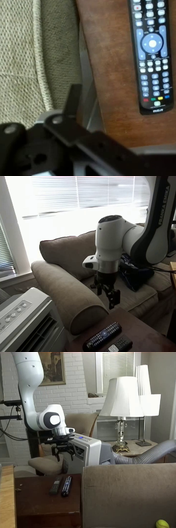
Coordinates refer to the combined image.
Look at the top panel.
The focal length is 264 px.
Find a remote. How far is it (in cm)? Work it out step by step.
Position in the image: (151, 35)
Edge pixels: (132, 35), (169, 33)
Apparent span = √((169 - 132)² + (35 - 33)²) = 37 px
Physical span ≈ 4.6 cm
Distance from the camera = focal length × physical span / apparent span = 264 × 4.6 / 37 = 32.8 cm
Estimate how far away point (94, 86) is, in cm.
40.0
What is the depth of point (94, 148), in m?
0.089
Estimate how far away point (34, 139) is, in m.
0.111
